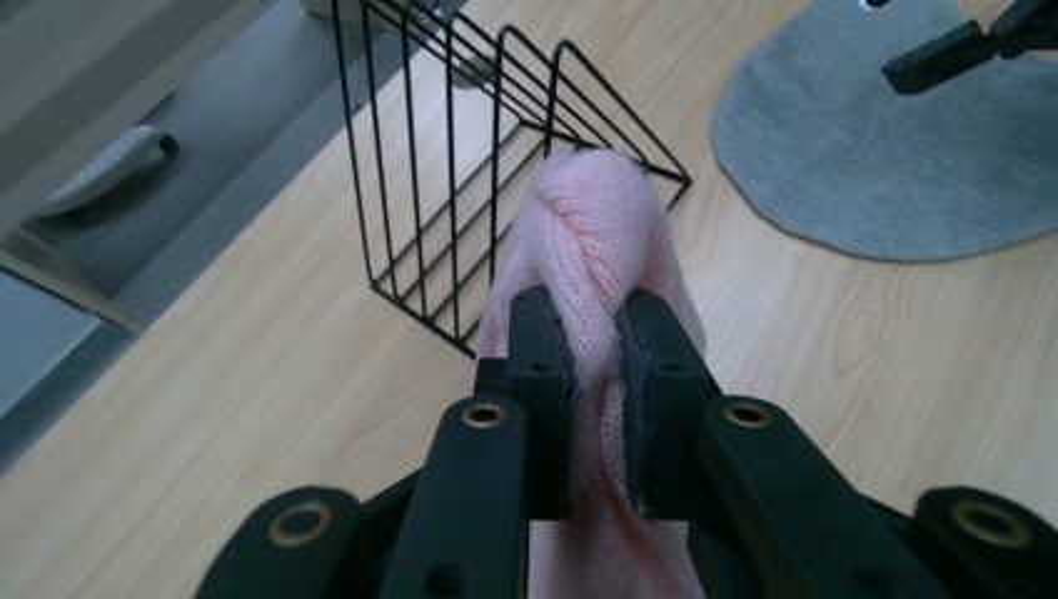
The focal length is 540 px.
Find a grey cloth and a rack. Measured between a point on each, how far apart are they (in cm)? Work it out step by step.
Grey cloth: at (902, 178), depth ~ 34.4 cm
Rack: at (450, 175), depth ~ 34.2 cm
Offset in the image plane ~ 28.9 cm
Depth offset = 34.4 - 34.2 = 0.2 cm
Distance = sqrt(offset in the image plane**2 + depth offset**2) = sqrt(28.9**2 + 0.2**2) = 28.9 cm
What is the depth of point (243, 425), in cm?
37.7
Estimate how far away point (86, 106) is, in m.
1.109
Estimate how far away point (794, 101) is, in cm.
39.7
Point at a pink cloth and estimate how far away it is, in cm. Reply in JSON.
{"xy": [590, 248], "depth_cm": 9.7}
